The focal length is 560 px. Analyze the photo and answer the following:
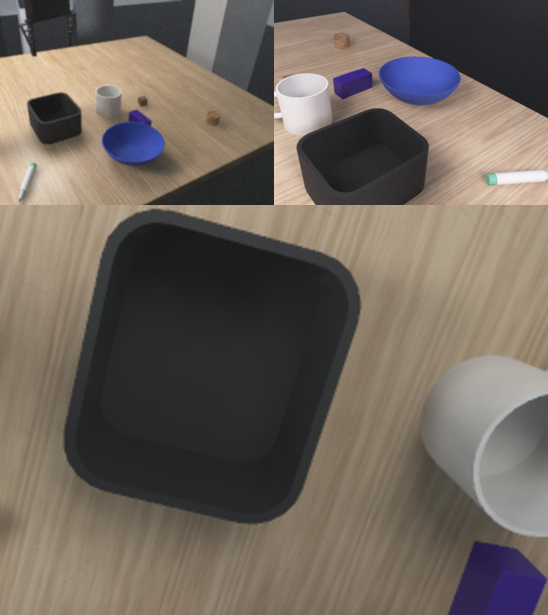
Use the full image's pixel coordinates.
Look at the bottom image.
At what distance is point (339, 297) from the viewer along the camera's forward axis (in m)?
0.298

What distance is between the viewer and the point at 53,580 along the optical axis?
39.4cm

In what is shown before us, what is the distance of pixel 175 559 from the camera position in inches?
15.72

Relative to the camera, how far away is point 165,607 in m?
0.411

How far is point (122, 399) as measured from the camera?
1.168 ft

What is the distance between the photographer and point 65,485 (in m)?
0.373

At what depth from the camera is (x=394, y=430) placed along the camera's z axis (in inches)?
15.26

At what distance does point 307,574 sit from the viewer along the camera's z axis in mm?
415
